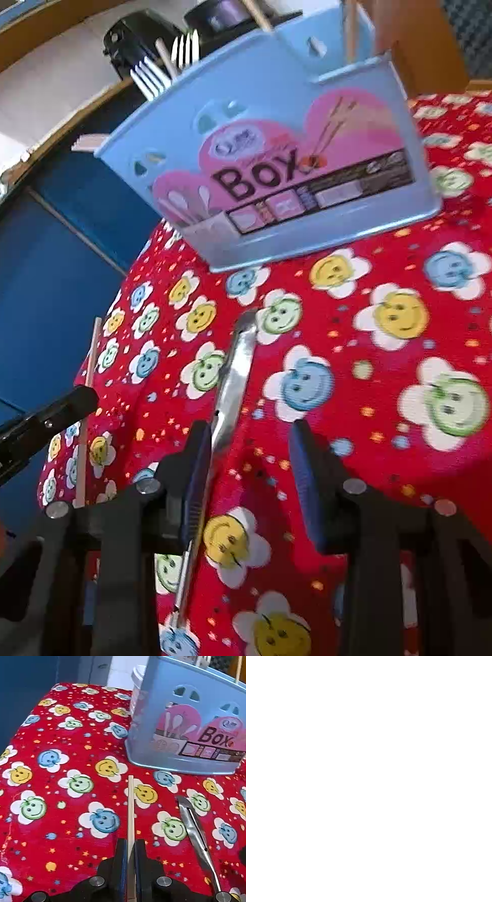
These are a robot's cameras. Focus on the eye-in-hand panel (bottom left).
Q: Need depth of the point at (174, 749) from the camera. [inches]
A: 9 inches
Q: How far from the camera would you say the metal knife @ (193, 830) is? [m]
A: 0.19 meters
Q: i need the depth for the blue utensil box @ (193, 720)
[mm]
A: 196 millimeters
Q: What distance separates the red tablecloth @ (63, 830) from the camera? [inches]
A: 7 inches
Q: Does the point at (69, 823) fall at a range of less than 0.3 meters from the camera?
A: yep
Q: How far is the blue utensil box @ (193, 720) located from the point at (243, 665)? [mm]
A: 1383 millimeters
